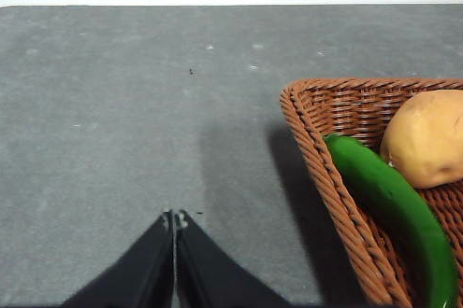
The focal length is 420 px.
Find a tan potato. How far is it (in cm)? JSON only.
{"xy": [424, 145], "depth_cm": 27.8}
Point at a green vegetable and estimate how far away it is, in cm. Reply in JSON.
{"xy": [398, 210], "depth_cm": 25.5}
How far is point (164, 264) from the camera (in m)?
0.102
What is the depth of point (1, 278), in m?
0.257
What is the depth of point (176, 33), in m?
0.622
